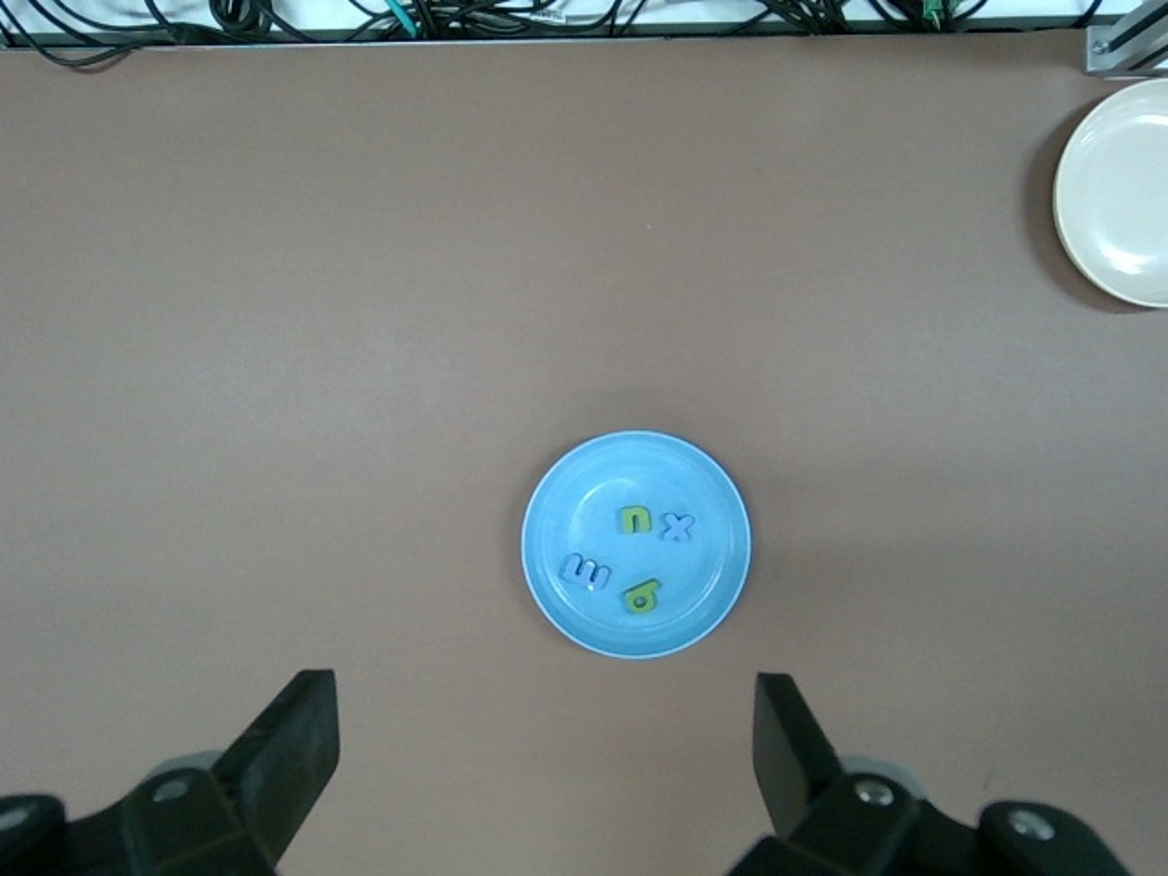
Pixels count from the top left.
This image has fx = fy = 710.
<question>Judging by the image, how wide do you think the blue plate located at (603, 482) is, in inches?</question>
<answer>7.9 inches.</answer>
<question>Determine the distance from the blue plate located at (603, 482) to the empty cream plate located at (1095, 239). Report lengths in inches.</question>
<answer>19.5 inches.</answer>
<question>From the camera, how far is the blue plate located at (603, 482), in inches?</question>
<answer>25.0 inches.</answer>
